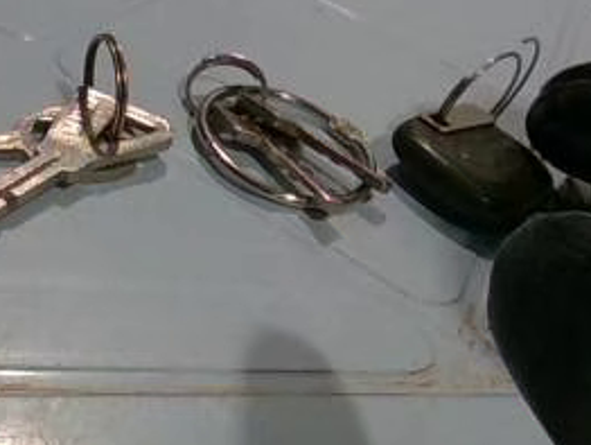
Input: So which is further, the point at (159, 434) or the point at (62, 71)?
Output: the point at (62, 71)
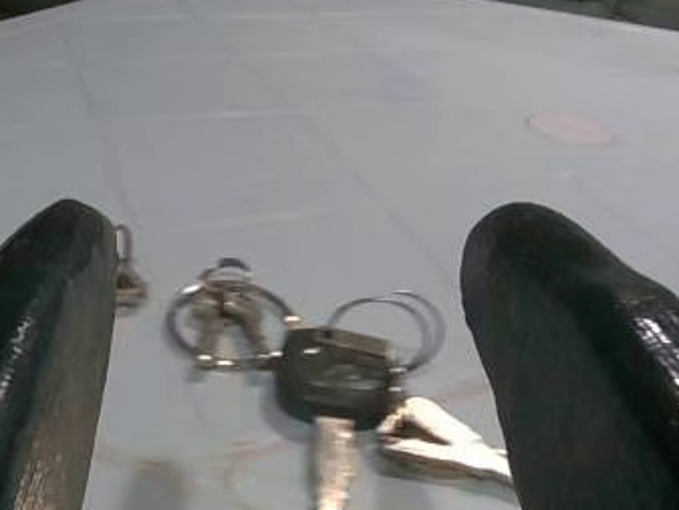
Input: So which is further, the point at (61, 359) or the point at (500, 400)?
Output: the point at (500, 400)
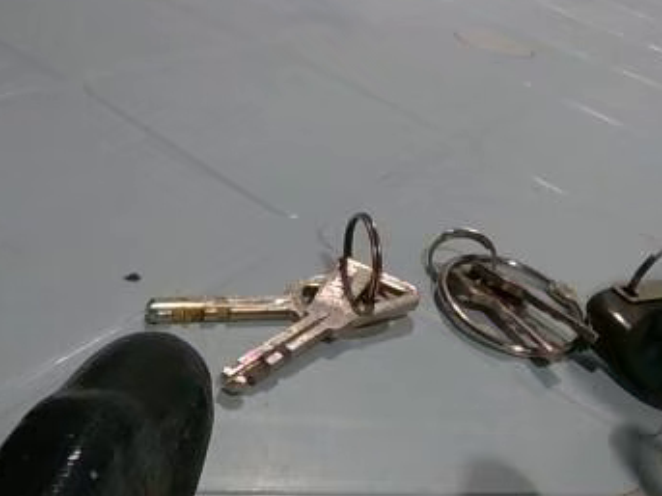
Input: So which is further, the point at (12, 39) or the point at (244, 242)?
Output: the point at (12, 39)
